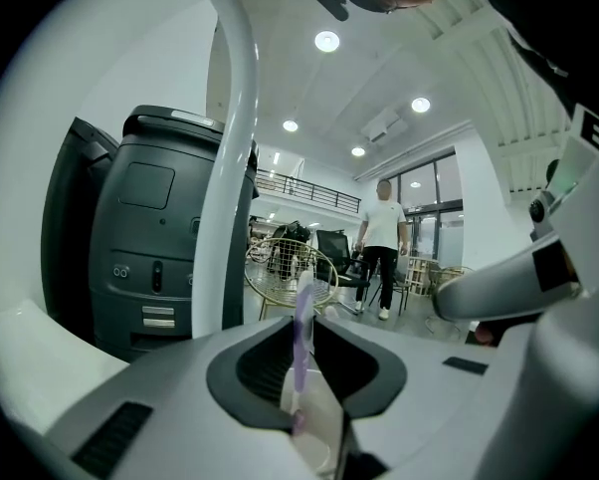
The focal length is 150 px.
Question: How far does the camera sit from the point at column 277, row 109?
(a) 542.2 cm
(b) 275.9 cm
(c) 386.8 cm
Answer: c

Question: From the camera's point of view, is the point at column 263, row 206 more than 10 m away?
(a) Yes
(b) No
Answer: b

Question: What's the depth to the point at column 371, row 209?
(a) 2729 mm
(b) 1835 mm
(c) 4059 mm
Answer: b

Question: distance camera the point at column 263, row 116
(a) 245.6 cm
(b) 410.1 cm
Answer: b

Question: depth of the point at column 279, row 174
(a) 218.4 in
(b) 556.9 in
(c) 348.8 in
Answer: a

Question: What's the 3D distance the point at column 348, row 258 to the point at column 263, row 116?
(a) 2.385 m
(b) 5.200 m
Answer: b

